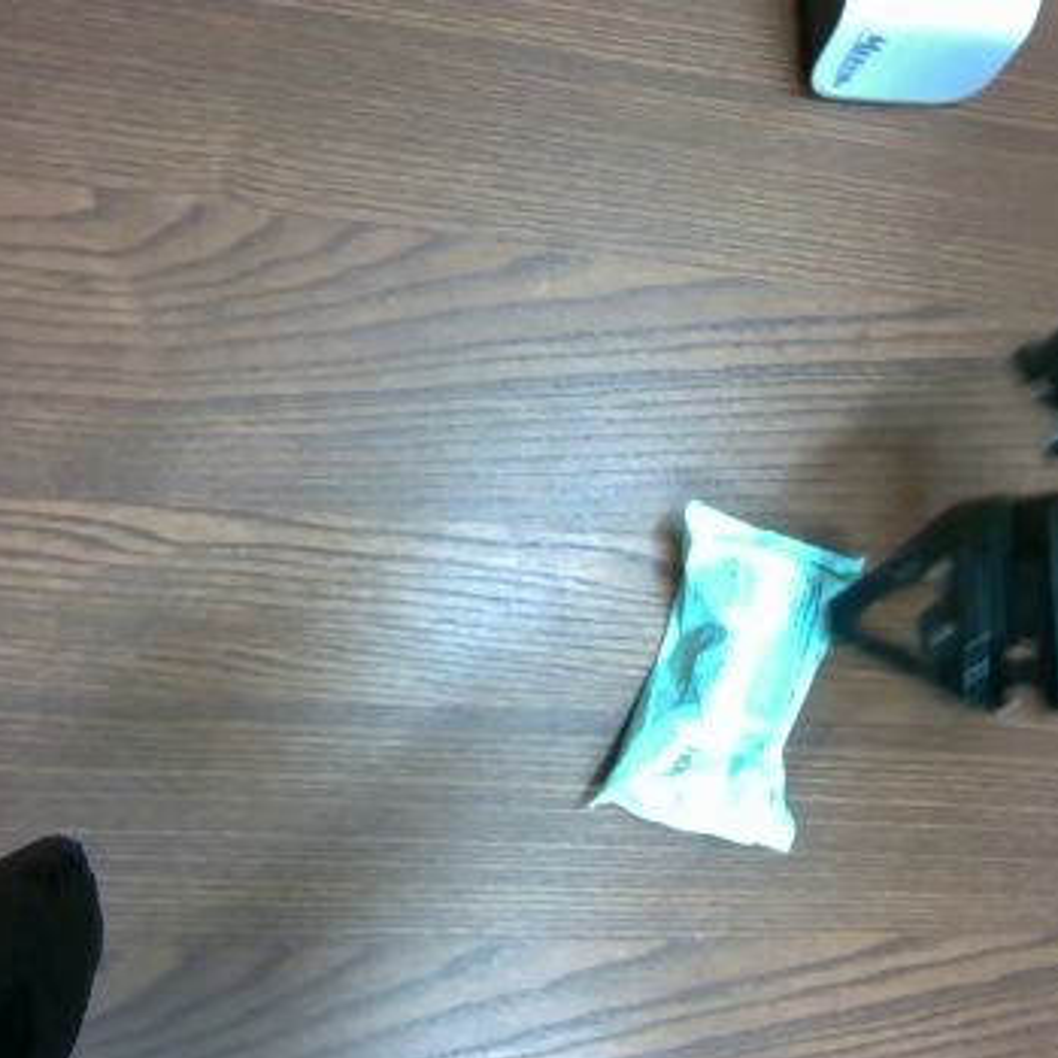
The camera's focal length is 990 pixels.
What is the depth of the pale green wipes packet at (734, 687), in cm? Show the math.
True size ~ 12.5 cm
Edges: (690, 829), (783, 537)
Apparent size = sqrt((783 - 690)**2 + (829 - 537)**2) = 306 px
Distance from the camera = focal length * true size / apparent size = 990 * 12.5 / 306 = 40.4 cm
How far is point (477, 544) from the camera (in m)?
0.398
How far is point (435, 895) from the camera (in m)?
0.381
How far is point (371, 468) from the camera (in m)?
0.391
